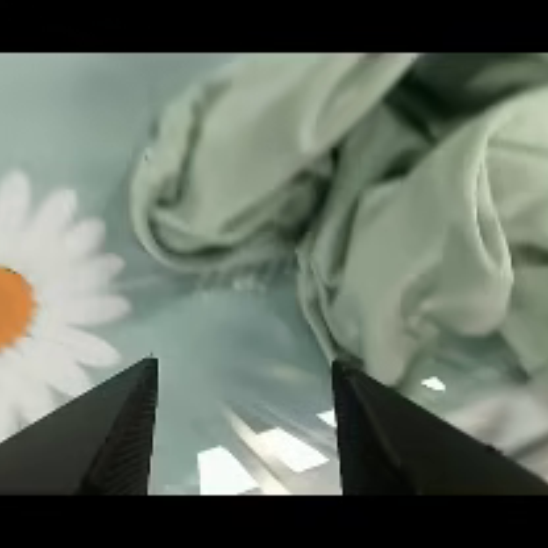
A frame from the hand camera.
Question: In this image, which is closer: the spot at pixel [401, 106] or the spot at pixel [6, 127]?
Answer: The spot at pixel [6, 127]

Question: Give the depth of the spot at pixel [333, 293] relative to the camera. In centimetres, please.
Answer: 34.0 cm

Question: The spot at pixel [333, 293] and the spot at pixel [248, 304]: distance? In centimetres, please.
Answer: 4.7 cm

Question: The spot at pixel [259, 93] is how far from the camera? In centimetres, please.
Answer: 32.1 cm

